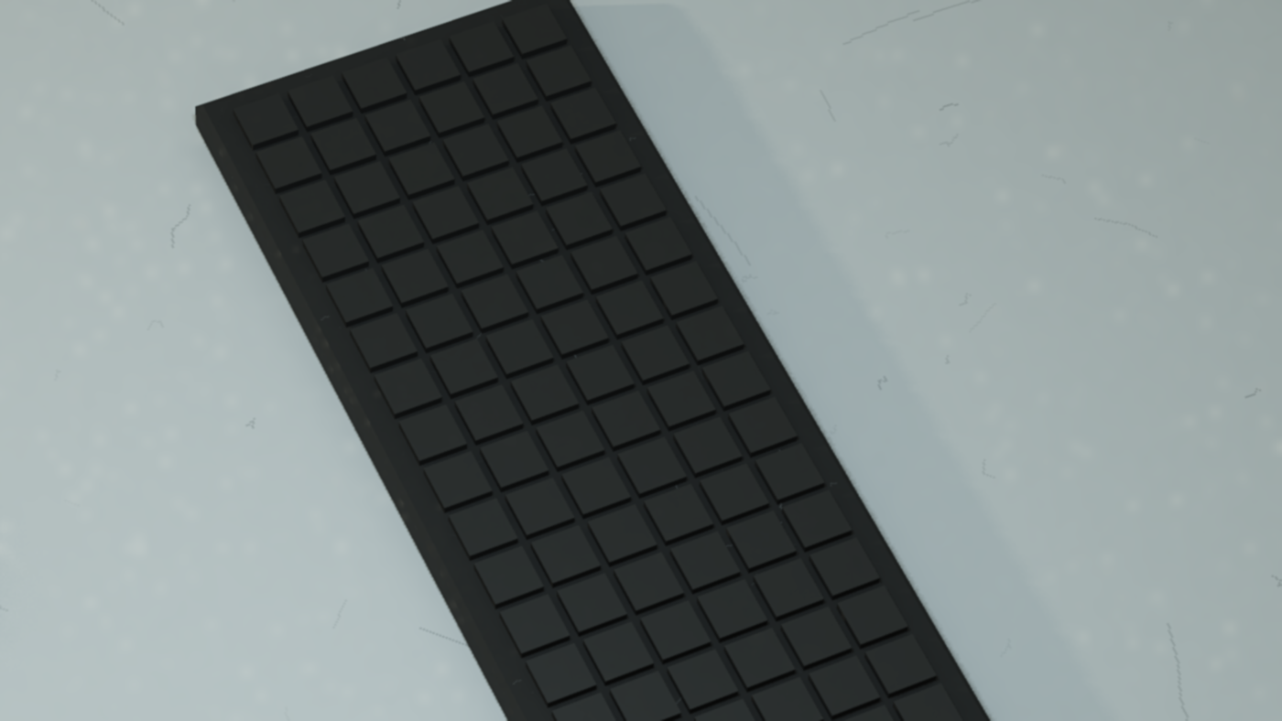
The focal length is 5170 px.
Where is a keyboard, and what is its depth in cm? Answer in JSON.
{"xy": [570, 388], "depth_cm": 161.1}
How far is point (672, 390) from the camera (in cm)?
160.9
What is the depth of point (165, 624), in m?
1.572
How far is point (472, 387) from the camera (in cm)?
160.7
